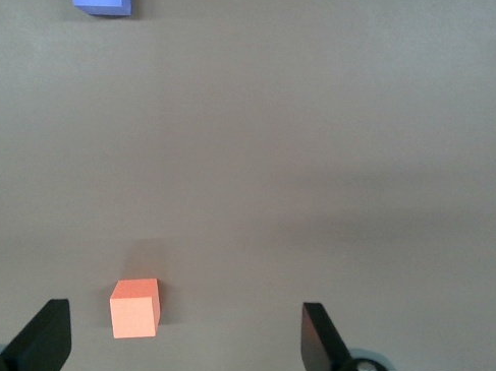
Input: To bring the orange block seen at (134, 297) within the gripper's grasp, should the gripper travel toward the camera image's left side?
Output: yes
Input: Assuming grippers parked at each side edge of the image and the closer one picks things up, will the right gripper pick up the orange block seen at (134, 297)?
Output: no
